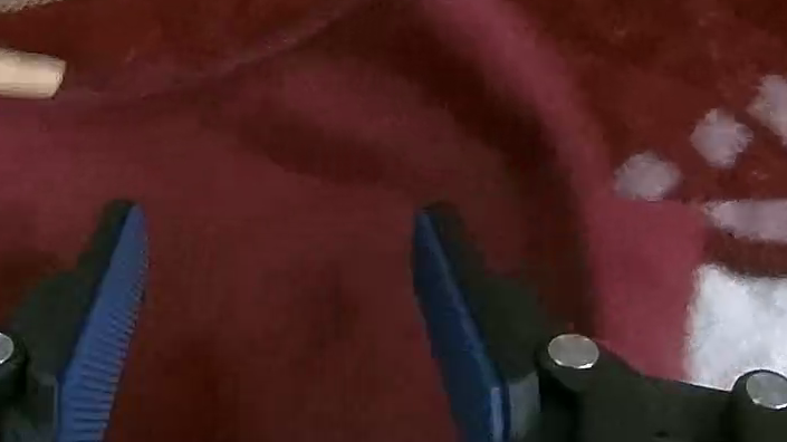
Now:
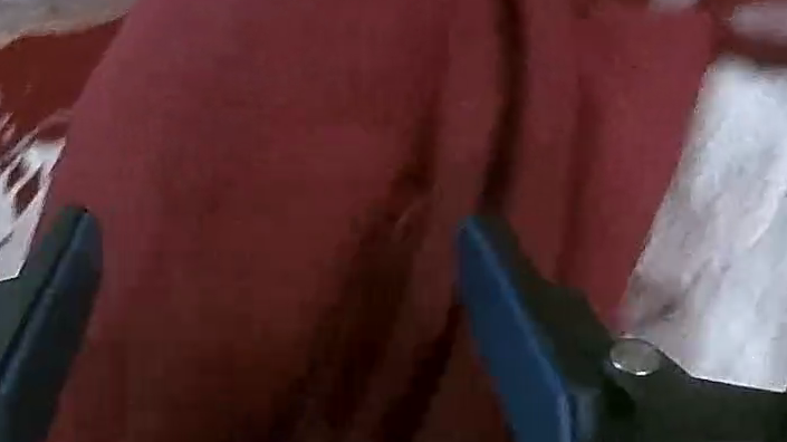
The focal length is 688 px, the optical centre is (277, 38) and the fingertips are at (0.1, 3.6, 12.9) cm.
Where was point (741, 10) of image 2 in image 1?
[716, 206]
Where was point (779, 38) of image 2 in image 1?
[758, 240]
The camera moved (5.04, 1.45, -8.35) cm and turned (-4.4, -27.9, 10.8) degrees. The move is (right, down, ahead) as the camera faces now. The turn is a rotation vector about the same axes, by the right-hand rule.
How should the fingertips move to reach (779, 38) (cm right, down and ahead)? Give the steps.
Same point in image 1: (758, 240)
Lens distortion: too large to triangulate
Depth ≈ 15.3 cm
Right of the camera ≈ 13.9 cm
Down from the camera ≈ 0.0 cm
Offset = (right, down, depth) - fingertips = (13.9, 0.0, 15.3) - (0.1, 3.6, 12.9) = (13.8, -3.6, 2.4) cm
Between the fingers? no
